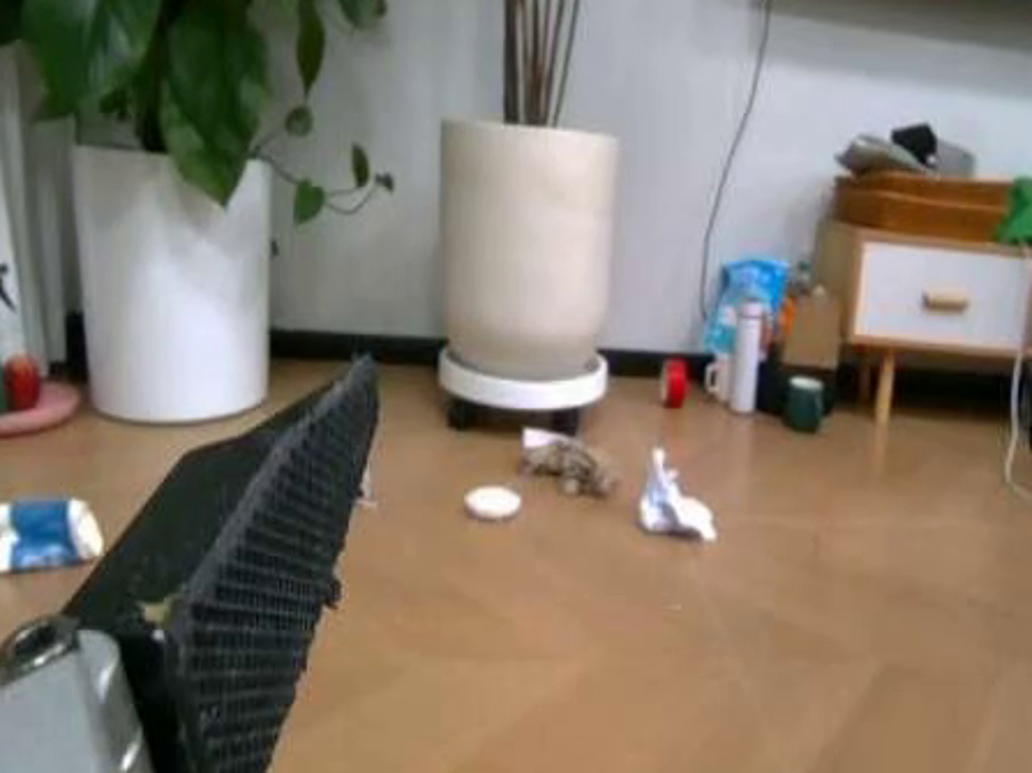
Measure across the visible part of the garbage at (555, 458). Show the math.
Real size ≈ 20.0 cm
Edges: (523, 442), (613, 487)
Size in the image = √((613 - 523)² + (487 - 442)²) = 101 px
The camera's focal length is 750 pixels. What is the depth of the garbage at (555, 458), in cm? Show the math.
Distance from the camera = focal length · real size / size in the image = 750 · 20.0 / 101 = 148.5 cm
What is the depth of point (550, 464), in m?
1.430
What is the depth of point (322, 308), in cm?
198.3
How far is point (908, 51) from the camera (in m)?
2.067
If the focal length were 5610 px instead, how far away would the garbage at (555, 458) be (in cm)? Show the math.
Distance from the camera = focal length · real size / size in the image = 5610 · 20.0 / 101 = 1110.9 cm
